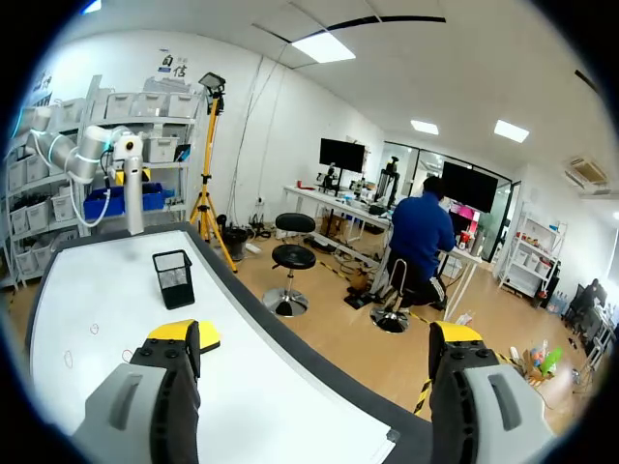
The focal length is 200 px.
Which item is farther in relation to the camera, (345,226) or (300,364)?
(345,226)

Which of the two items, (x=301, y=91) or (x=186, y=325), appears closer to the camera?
(x=186, y=325)

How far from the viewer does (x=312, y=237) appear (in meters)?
3.009

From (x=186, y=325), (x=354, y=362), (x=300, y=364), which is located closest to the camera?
(x=186, y=325)

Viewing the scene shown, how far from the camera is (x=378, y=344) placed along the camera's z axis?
132.3cm

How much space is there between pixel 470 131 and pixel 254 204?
4288mm

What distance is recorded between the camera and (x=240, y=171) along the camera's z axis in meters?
2.596

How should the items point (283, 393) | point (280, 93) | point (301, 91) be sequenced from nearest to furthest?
1. point (283, 393)
2. point (280, 93)
3. point (301, 91)

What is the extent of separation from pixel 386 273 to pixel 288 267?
111.6cm

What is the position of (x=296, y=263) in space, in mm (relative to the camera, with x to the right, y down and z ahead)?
(-120, 175, 1330)

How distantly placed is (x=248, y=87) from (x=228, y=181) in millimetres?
1359

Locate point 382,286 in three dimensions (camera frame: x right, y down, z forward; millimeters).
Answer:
(699, 513, 1979)

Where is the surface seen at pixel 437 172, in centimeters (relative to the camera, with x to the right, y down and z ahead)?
(341.5, -178.5, 472.8)

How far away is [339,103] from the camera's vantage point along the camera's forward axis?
11.519 ft

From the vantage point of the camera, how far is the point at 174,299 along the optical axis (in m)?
0.343

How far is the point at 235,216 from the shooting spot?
9.188ft

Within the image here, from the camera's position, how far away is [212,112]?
1429 mm

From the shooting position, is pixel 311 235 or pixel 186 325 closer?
pixel 186 325

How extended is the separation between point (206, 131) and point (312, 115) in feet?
6.320

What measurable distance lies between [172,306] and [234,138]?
8.484ft

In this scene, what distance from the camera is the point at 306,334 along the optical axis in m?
1.336

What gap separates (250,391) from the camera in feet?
0.754

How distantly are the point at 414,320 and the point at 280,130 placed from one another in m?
3.059
